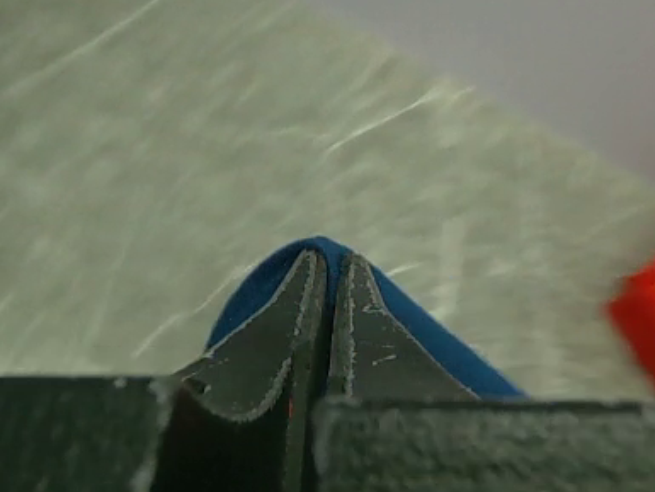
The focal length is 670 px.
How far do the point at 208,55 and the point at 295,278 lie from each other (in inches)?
21.03

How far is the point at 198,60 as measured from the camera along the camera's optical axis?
1.997 feet

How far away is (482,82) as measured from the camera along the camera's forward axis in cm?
73.1

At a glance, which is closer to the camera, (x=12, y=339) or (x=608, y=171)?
(x=12, y=339)

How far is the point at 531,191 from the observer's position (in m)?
0.713

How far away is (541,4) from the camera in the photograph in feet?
2.044

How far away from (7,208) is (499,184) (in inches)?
18.23

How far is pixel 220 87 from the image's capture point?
60.7 cm

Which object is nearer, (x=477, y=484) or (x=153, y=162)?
(x=477, y=484)

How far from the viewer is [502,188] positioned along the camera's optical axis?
698mm

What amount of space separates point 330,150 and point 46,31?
10.50 inches

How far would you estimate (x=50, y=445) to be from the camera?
0.033m

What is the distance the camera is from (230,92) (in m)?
0.610

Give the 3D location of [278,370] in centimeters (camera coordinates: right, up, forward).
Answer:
(-0.6, -1.5, 8.4)

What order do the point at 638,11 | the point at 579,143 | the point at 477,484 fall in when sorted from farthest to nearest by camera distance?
the point at 579,143 > the point at 638,11 > the point at 477,484

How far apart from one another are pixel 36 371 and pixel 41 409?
1.580ft

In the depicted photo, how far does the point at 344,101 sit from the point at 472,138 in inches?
5.92

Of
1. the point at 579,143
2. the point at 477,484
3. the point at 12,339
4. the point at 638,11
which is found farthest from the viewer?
the point at 579,143

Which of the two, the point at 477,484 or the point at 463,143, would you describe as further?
the point at 463,143

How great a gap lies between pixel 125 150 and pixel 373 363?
1.659 feet

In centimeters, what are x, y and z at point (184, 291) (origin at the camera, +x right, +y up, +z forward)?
(-11.0, -3.5, 53.0)

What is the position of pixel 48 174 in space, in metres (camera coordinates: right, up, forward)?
(-0.214, 0.056, 0.521)

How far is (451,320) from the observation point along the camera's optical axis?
614 mm
